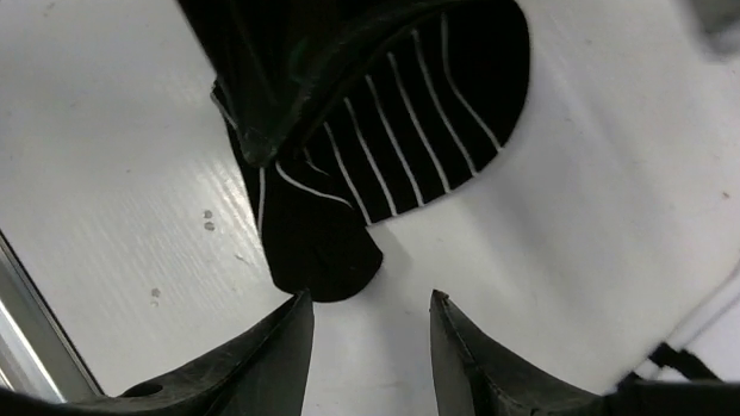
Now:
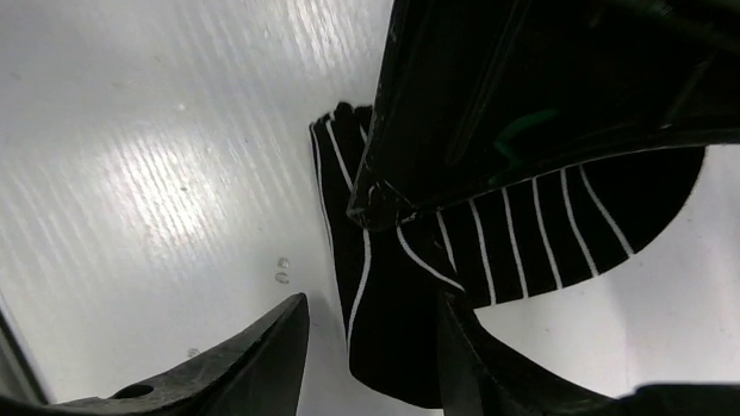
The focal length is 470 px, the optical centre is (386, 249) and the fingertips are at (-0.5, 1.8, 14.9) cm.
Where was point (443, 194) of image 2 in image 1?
[281, 126]
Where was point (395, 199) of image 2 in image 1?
[261, 139]
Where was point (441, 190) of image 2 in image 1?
[278, 125]
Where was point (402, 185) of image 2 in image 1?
[261, 126]
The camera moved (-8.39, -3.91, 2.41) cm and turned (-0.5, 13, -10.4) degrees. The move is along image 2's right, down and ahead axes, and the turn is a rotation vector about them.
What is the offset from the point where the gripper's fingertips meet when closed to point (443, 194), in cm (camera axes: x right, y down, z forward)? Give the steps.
Same point in image 1: (281, 126)
Lens distortion: small
With the camera's turn undone = (281, 126) rotated by (0.5, -13, 10.4) degrees = (188, 84)
Disparity in x = 188 - 443 = -255 px
Pixels from centre = 188 - 386 = -198 px
Depth = (focal length * move right - pixels from centre * move ahead) / disparity = (470 * (-8.39) - (-198) * 2.41) / (-255) = (-3943.3 - (-477.18)) / (-255) = -3466.12 / (-255) = 13.6 cm
Right of the camera = (x - centre x) * depth / focal length = (443 - 386) * 13.6 / 470 = 1.6 cm
Down from the camera = (y - centre y) * depth / focal length = (194 - 249) * 13.6 / 470 = -1.6 cm
From the fingertips = (right, down, depth) - fingertips = (1.6, -1.6, 13.6) - (-0.5, 1.8, 14.9) = (2.1, -3.4, -1.3) cm
Between the fingers? no
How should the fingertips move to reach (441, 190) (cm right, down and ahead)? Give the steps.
Same point in image 1: (278, 125)
Lens distortion: small
With the camera's turn undone = (278, 125) rotated by (0.5, -13, 10.4) degrees = (185, 82)
Disparity in x = 185 - 441 = -256 px
Pixels from centre = 185 - 386 = -201 px
Depth = (focal length * move right - pixels from centre * move ahead) / disparity = (470 * (-8.39) - (-201) * 2.41) / (-256) = (-3943.3 - (-484.41)) / (-256) = -3458.89 / (-256) = 13.5 cm
Right of the camera = (x - centre x) * depth / focal length = (441 - 386) * 13.5 / 470 = 1.6 cm
Down from the camera = (y - centre y) * depth / focal length = (190 - 249) * 13.5 / 470 = -1.7 cm
From the fingertips = (right, down, depth) - fingertips = (1.6, -1.7, 13.5) - (-0.5, 1.8, 14.9) = (2.1, -3.5, -1.4) cm
Between the fingers? no
